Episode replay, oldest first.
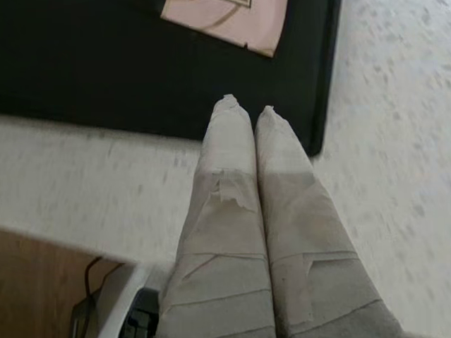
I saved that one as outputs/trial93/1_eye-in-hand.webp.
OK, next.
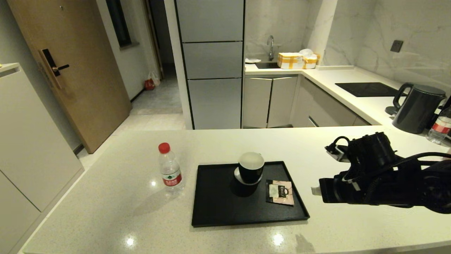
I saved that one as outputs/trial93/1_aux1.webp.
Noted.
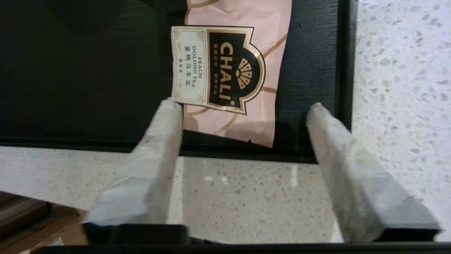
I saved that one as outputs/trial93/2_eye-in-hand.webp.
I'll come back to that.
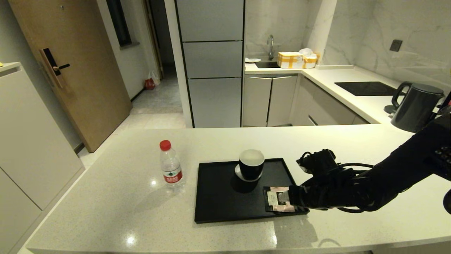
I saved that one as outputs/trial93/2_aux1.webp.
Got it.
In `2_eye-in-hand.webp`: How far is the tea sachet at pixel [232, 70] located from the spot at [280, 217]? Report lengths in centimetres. 11.2
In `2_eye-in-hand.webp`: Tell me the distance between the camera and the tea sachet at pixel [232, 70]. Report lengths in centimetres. 14.2
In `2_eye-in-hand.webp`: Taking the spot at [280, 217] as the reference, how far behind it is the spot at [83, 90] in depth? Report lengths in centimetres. 3.0
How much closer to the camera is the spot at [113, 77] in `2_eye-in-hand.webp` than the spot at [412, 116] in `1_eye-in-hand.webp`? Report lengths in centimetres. 3.8
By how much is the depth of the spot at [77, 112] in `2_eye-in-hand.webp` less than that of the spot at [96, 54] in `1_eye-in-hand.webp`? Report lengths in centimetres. 5.2
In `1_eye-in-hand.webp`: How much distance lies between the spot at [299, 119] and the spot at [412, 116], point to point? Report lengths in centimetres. 5.5
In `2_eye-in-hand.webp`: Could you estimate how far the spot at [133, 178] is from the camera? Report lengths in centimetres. 7.8
